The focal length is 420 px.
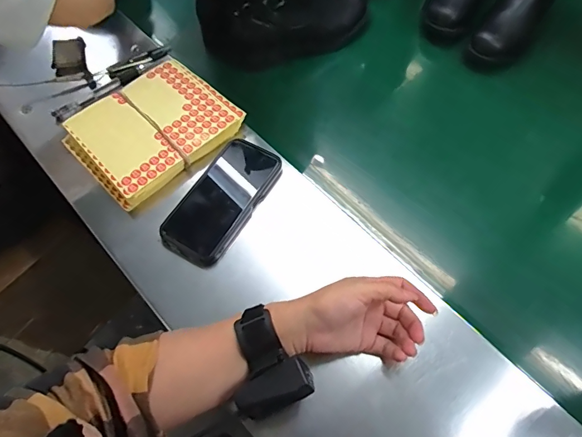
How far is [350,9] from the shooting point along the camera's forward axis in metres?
0.668

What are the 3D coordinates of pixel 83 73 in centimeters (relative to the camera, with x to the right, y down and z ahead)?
(-31.1, -21.8, 63.9)

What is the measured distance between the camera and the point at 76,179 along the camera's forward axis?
0.762 m

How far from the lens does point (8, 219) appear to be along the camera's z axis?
759 millimetres

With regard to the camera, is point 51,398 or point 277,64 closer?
point 51,398

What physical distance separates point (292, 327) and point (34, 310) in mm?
711

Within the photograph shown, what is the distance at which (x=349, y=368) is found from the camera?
0.788 metres

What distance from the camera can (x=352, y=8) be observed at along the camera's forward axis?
66.8 cm

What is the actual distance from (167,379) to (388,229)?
0.305 m

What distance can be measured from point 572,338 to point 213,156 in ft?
1.722

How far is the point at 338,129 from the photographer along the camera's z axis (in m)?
0.802

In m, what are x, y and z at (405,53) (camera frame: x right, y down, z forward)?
(0.211, -0.304, 0.777)

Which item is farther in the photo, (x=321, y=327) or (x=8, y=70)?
(x=8, y=70)

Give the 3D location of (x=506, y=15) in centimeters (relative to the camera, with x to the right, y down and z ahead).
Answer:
(32.3, -30.4, 63.1)

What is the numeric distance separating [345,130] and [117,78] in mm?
404

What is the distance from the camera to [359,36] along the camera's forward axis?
693 mm

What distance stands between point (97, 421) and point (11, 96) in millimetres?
496

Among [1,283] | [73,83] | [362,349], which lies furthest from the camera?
[1,283]

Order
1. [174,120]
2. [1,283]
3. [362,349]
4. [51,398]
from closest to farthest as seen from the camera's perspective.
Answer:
[51,398]
[362,349]
[174,120]
[1,283]

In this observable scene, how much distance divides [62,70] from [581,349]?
2.681 feet

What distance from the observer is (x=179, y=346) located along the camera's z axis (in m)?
0.398

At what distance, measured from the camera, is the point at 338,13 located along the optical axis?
65.6cm

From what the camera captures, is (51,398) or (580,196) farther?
(580,196)
